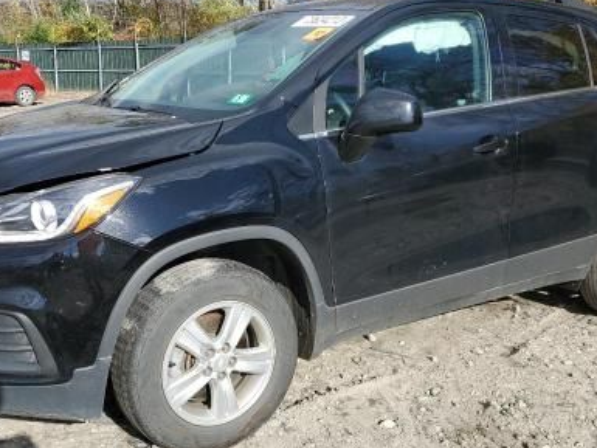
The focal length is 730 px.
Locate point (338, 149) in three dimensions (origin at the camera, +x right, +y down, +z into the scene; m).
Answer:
(0.16, -0.30, 2.96)

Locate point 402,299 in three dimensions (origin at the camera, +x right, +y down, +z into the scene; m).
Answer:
(0.47, 0.34, 3.26)

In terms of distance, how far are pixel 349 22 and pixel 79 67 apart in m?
24.9

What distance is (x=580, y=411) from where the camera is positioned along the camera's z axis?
320cm

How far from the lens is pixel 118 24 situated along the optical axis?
35.1 m

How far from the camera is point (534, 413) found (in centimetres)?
319

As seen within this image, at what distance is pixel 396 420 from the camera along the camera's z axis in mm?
3121

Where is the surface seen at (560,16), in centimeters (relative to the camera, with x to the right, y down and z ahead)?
(138, -109, 391)

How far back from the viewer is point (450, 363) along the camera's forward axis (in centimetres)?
367

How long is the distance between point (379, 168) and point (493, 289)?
3.34 feet

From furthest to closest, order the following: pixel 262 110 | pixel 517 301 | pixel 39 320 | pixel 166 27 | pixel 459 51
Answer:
pixel 166 27, pixel 517 301, pixel 459 51, pixel 262 110, pixel 39 320

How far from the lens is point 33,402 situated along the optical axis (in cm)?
252

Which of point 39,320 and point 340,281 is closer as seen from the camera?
point 39,320

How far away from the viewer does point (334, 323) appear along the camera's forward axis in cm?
305

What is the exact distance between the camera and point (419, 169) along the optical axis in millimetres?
3160

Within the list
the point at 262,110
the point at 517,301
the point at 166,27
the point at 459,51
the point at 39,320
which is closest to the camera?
the point at 39,320

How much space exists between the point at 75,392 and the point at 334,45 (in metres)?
1.73

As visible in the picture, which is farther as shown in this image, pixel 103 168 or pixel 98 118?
pixel 98 118

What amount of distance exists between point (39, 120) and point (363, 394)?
1.94 meters

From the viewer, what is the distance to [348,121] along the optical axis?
295 centimetres

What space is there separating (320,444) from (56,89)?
26.4 meters

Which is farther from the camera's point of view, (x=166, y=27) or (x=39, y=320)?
(x=166, y=27)

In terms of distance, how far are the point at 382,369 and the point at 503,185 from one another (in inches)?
42.2
